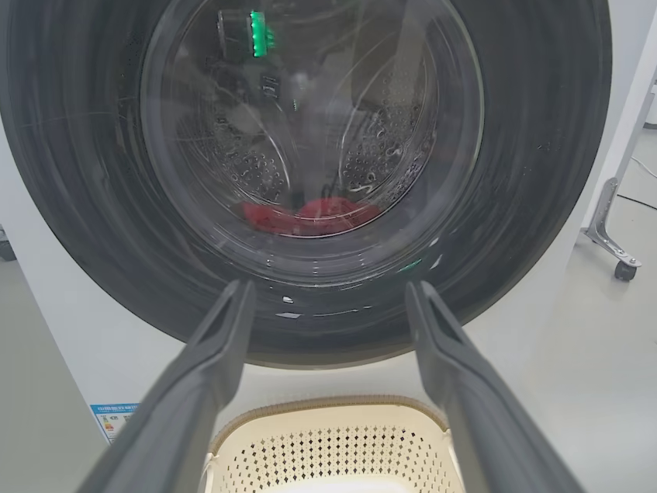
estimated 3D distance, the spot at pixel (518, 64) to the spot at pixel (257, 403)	0.446 m
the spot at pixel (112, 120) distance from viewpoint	0.292 m
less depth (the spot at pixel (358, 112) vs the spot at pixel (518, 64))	the spot at pixel (518, 64)
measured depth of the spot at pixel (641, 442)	0.562 m
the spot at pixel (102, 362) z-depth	0.417 m
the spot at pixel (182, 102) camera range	0.319 m
